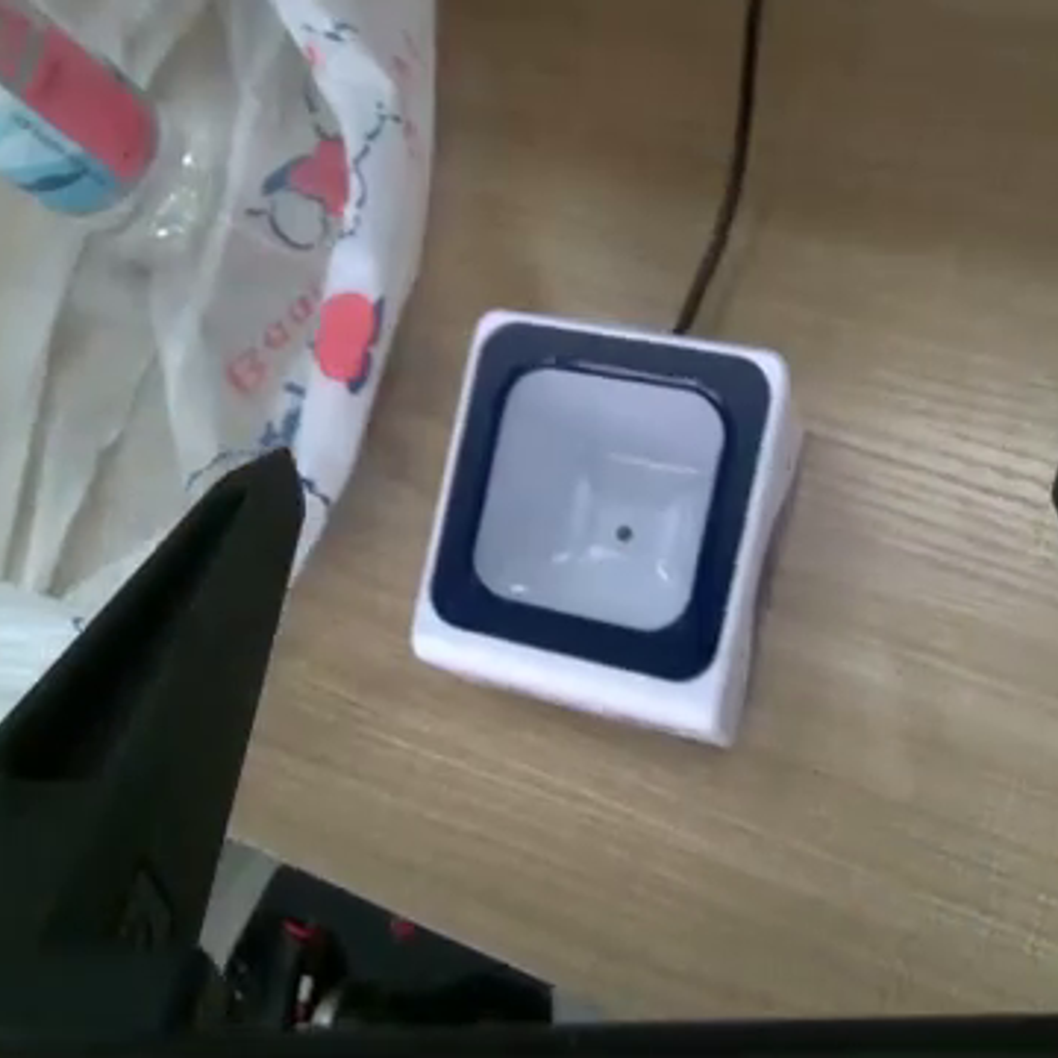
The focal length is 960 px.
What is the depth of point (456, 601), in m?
0.275
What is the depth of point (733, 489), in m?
0.259
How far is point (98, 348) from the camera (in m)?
0.384
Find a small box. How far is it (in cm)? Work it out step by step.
Pixel: (624, 430)
Edges: (567, 708), (650, 332)
Span in the image = √((650 − 567)² + (708 − 332)²) = 385 px
Actual span ≈ 10.7 cm
Depth = focal length × actual span ÷ span in the image = 960 × 10.7 ÷ 385 = 26.7 cm
